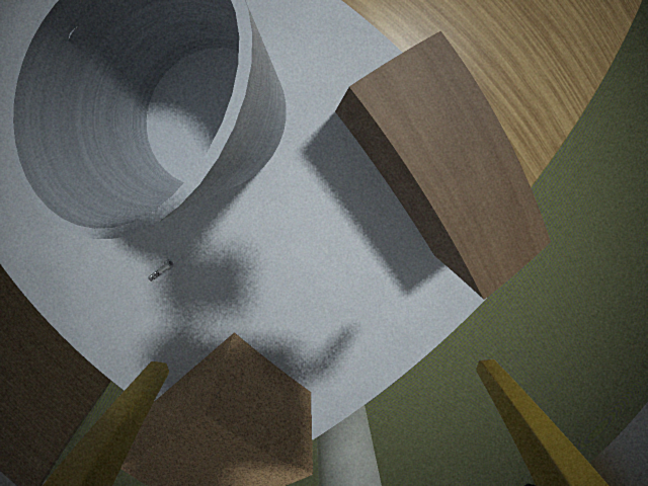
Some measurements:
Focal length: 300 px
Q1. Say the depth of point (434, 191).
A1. Point (434, 191) is at a depth of 4.2 inches.

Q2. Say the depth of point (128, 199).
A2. Point (128, 199) is at a depth of 3.9 inches.

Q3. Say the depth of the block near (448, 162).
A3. The block near (448, 162) is at a depth of 4.1 inches.

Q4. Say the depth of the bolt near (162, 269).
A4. The bolt near (162, 269) is at a depth of 6.7 inches.

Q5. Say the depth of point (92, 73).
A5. Point (92, 73) is at a depth of 3.4 inches.

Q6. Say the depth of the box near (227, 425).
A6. The box near (227, 425) is at a depth of 4.9 inches.

